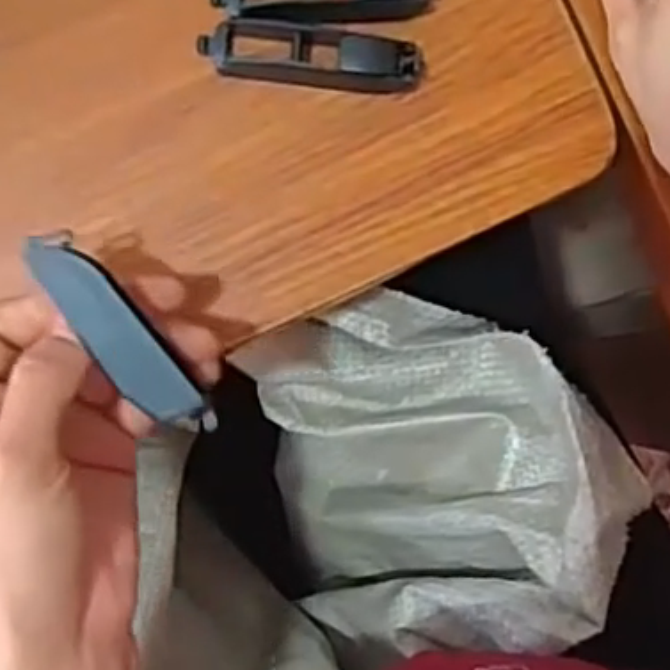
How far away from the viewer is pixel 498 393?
502 mm

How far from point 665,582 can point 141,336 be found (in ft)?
1.162

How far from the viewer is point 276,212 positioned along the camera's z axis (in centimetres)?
37.2

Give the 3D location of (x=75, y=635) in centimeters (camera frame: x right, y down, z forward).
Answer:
(-7.7, 9.0, 30.7)

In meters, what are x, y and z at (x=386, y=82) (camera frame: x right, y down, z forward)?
(0.019, -0.089, 0.366)

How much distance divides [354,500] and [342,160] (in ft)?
0.770

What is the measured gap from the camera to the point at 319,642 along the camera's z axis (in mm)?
533

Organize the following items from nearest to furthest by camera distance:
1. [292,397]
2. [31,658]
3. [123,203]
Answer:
[31,658], [123,203], [292,397]

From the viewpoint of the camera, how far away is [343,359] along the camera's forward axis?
0.500 meters

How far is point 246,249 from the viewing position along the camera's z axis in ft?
1.218

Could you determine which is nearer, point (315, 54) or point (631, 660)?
point (315, 54)

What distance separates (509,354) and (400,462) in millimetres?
88

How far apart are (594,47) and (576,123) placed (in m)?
0.030

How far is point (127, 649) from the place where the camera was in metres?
0.326

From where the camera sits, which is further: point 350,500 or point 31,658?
point 350,500

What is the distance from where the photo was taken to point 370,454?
54.9 cm

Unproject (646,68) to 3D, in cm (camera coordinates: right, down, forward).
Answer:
(10.4, -9.0, 33.9)

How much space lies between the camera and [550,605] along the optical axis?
0.453m

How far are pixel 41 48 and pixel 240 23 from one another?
7.0 cm

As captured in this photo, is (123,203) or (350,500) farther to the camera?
(350,500)

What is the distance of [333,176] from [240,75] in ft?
0.158

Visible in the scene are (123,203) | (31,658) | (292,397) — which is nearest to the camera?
(31,658)

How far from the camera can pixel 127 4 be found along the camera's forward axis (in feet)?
1.222
